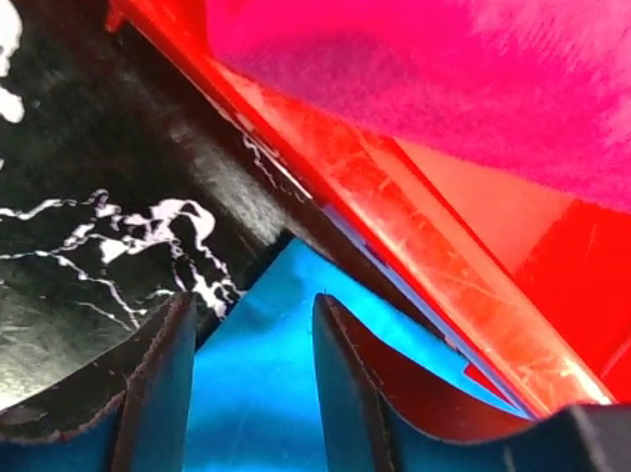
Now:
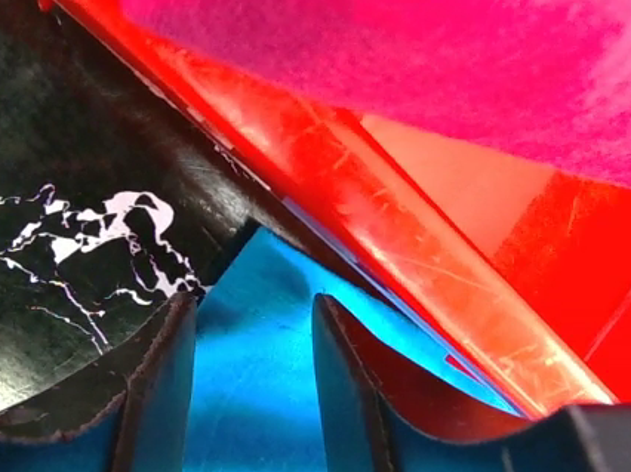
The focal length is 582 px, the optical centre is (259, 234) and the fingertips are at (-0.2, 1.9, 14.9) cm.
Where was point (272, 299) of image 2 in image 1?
[302, 305]
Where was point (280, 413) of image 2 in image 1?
[303, 414]
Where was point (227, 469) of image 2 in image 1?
[253, 465]
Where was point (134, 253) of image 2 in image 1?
[176, 257]
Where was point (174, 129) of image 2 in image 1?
[218, 143]
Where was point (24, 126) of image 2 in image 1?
[83, 135]
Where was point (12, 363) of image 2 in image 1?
[59, 353]
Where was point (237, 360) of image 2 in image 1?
[265, 363]
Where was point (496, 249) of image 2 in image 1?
[519, 265]
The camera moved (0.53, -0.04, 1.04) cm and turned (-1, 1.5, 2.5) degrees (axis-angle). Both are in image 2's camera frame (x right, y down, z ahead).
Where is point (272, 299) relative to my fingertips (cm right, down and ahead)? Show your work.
In image 1: (302, 305)
Lens distortion: small
Without the rotation = (302, 305) rotated by (1, -1.5, -2.5) degrees = (289, 293)
Parallax in x = 289 - 272 = 17 px
Pixels from centre = 289 - 259 = 30 px
Depth = (focal length * move right - pixels from centre * move ahead) / parallax = (582 * 0.53 - 30 * 1.04) / 17 = (308.46 - 31.2) / 17 = 277.26 / 17 = 16.3 cm
Right of the camera = (x - centre x) * depth / focal length = (272 - 259) * 16.3 / 582 = 0.4 cm
Down from the camera = (y - centre y) * depth / focal length = (299 - 234) * 16.3 / 582 = 1.8 cm
Offset = (right, down, depth) - fingertips = (0.4, 1.8, 16.3) - (-0.2, 1.9, 14.9) = (0.6, -0.1, 1.4) cm
Is that point where the fingertips would close? maybe
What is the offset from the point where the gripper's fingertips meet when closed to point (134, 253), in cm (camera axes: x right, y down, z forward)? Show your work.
In image 1: (176, 257)
Lens distortion: small
Without the rotation = (176, 257) rotated by (1, -1.5, -2.5) degrees = (161, 251)
Parallax in x = 161 - 134 = 27 px
Pixels from centre = 161 - 259 = -98 px
Depth = (focal length * move right - pixels from centre * move ahead) / parallax = (582 * 0.53 - (-98) * 1.04) / 27 = (308.46 - (-101.92)) / 27 = 410.38 / 27 = 15.2 cm
Right of the camera = (x - centre x) * depth / focal length = (134 - 259) * 15.2 / 582 = -3.3 cm
Down from the camera = (y - centre y) * depth / focal length = (253 - 234) * 15.2 / 582 = 0.5 cm
Offset = (right, down, depth) - fingertips = (-3.3, 0.5, 15.2) - (-0.2, 1.9, 14.9) = (-3.1, -1.4, 0.3) cm
Is that point where the fingertips would close? maybe
